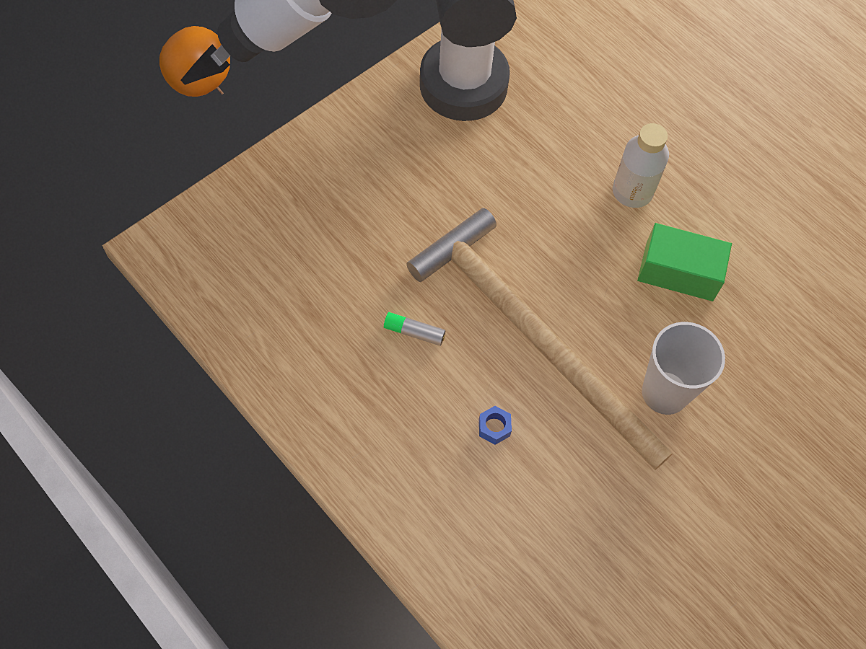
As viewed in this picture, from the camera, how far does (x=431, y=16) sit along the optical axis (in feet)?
7.391

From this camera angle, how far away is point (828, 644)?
1004mm

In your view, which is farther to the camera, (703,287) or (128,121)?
(128,121)

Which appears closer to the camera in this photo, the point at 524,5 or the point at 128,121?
the point at 524,5

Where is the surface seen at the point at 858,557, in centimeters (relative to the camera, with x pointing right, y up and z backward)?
(42.4, -23.3, -104.2)

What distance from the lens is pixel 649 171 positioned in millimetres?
1146

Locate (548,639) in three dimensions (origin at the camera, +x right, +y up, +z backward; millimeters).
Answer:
(110, -301, -998)

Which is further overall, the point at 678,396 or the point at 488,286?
the point at 488,286

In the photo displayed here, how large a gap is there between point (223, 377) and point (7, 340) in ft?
3.152

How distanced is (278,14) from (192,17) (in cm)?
128.5

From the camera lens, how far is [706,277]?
1.122 metres

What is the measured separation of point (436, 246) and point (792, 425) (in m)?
0.424

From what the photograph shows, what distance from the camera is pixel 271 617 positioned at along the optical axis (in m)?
1.696

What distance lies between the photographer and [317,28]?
2.228m

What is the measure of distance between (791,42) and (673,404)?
0.554 meters

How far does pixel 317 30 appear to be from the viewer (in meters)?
2.226

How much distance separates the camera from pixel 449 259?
1.159 m
